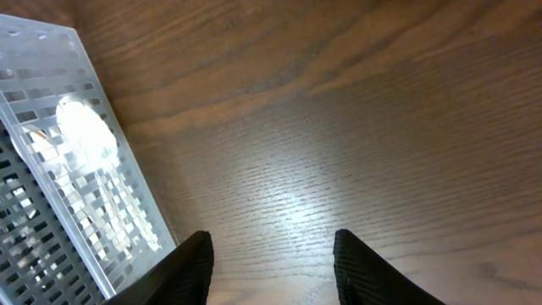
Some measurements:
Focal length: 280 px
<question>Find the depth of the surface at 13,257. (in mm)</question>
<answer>252 mm.</answer>
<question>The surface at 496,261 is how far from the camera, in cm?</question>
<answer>22.8 cm.</answer>
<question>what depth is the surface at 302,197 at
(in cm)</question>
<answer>24.4 cm.</answer>
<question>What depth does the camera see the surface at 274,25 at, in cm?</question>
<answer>20.1 cm.</answer>
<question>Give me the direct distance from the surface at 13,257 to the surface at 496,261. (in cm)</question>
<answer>42.7 cm.</answer>
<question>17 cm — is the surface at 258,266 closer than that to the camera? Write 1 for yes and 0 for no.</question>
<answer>0</answer>
